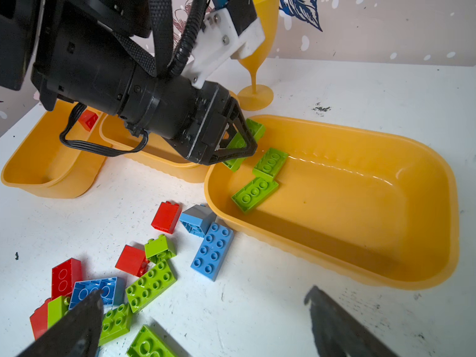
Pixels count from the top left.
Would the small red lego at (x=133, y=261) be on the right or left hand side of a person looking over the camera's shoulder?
left
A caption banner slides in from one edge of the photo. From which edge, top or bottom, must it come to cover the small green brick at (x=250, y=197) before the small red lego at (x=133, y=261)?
top
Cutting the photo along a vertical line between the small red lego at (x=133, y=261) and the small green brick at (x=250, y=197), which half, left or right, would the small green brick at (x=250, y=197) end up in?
right
